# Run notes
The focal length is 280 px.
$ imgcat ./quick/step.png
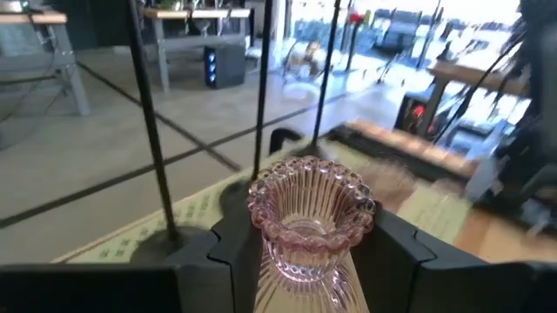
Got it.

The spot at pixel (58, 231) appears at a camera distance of 152 cm.
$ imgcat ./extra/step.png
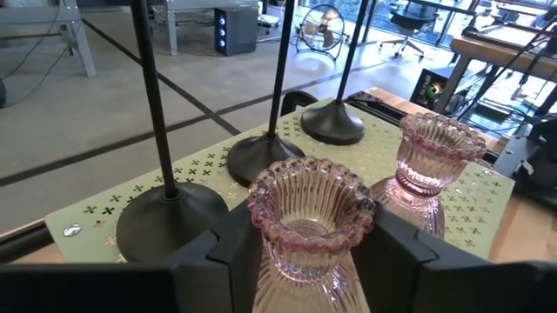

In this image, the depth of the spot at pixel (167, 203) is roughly 17 cm.
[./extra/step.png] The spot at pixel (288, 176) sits 10 cm from the camera.
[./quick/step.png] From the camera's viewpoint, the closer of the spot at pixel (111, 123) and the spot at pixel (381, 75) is the spot at pixel (111, 123).
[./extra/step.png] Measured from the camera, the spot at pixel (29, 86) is 240 cm away.
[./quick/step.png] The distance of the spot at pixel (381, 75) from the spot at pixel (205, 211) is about 488 cm.
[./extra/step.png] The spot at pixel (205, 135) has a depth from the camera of 213 cm.
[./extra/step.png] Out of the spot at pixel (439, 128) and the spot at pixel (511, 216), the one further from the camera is the spot at pixel (511, 216).
